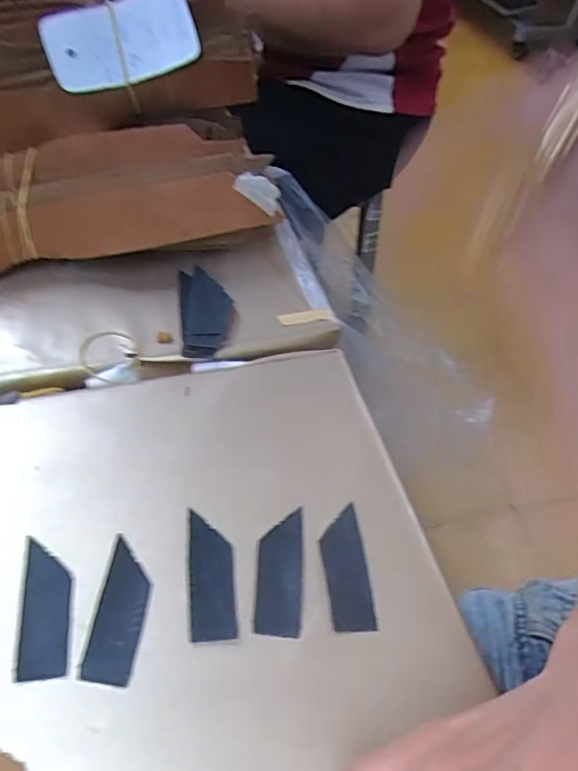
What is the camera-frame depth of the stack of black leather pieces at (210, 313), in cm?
39.0
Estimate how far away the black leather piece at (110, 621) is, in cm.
27.0
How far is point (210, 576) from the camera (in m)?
0.280
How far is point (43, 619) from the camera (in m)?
0.267
